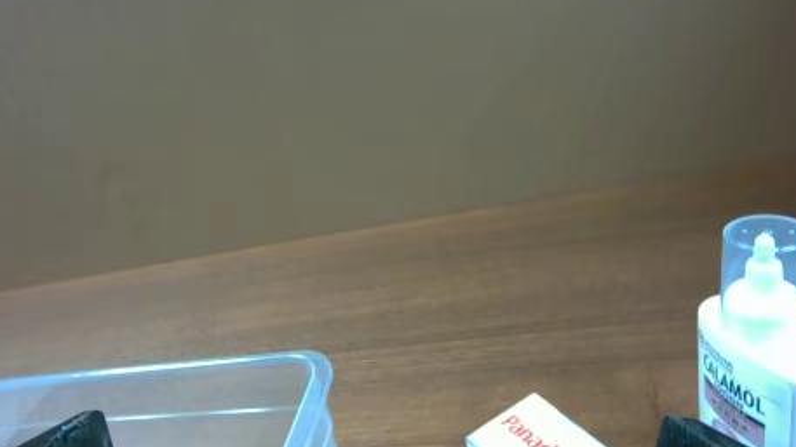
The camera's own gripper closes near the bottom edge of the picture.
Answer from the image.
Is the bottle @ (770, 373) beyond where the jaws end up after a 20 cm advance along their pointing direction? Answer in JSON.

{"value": false}

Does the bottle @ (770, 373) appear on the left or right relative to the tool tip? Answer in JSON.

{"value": "right"}

